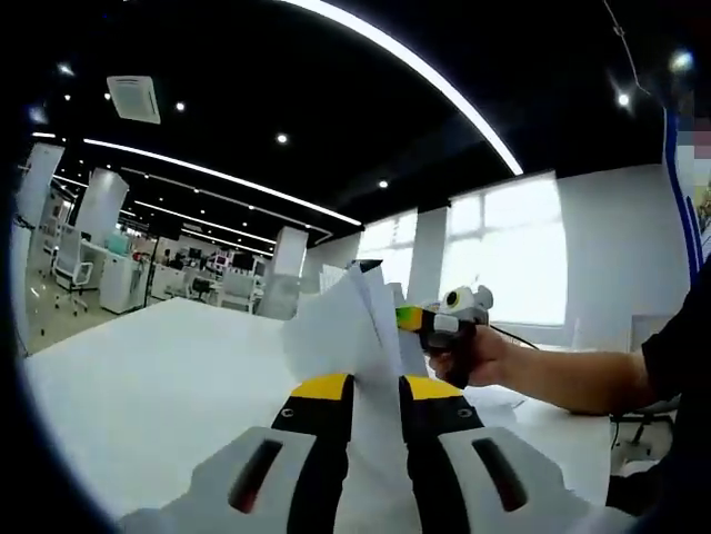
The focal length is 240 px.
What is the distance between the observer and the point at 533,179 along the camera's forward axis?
2.29 m

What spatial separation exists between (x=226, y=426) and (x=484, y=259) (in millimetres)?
3029

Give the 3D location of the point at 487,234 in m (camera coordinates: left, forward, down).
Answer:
(-1.499, 2.773, -0.420)

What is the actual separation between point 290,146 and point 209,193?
2812mm

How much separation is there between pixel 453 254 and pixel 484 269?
0.58 metres

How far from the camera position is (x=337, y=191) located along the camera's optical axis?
4327 mm

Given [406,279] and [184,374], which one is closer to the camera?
[184,374]

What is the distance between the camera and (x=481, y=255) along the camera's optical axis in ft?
9.13

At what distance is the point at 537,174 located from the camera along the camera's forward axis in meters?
2.24

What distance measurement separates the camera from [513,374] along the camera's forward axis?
0.26 metres

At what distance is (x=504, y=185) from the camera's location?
265.6cm

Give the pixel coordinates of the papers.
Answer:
[349, 333]

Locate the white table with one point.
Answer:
(144, 378)

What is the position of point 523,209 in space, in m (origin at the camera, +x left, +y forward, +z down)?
(-1.858, 2.370, -0.694)

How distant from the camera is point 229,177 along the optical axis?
10.680ft

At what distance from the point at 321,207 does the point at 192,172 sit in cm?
303.8

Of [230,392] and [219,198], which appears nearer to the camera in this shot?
[230,392]

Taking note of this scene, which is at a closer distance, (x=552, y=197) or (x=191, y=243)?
(x=552, y=197)

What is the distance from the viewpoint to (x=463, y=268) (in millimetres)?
2969
